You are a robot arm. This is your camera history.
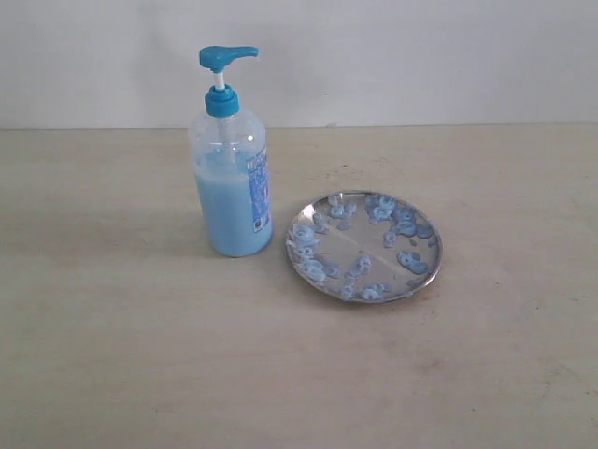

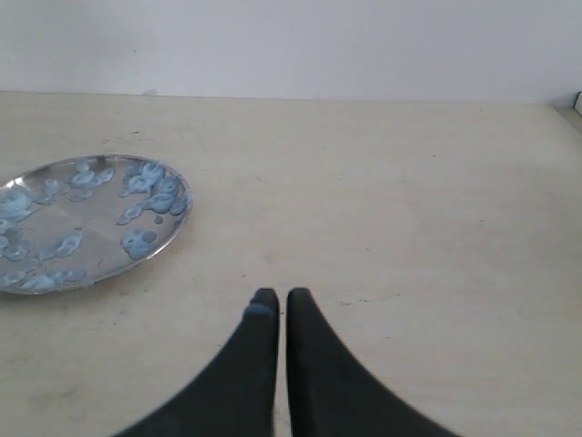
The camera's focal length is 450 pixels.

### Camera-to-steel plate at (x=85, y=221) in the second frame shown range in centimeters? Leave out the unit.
43.7

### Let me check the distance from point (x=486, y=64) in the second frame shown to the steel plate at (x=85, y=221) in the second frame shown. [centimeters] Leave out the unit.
55.1

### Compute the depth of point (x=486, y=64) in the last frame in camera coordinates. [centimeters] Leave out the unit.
63.0

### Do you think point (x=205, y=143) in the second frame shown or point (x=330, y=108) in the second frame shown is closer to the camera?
point (x=205, y=143) in the second frame shown

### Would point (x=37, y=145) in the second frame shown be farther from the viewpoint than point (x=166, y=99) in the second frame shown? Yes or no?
no

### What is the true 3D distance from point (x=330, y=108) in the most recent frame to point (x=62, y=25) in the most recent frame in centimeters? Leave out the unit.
39.3

